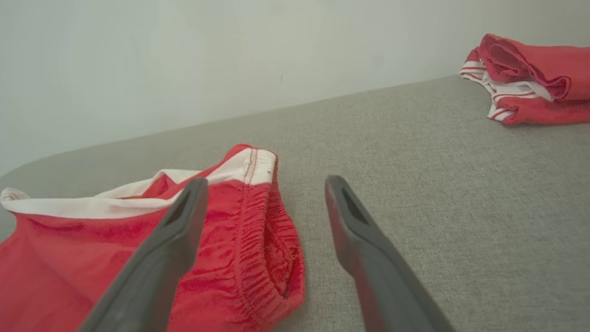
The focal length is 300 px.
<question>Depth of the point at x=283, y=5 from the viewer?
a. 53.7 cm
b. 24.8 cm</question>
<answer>a</answer>
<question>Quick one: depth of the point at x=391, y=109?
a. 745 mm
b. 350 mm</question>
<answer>b</answer>
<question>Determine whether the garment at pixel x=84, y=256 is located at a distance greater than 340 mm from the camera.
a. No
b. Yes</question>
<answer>a</answer>
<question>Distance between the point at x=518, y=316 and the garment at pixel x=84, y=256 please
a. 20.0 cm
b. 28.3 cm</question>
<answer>b</answer>
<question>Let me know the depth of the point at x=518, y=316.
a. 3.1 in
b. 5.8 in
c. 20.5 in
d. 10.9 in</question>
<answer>b</answer>
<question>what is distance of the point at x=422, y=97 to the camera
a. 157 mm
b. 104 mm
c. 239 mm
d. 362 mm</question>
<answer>d</answer>
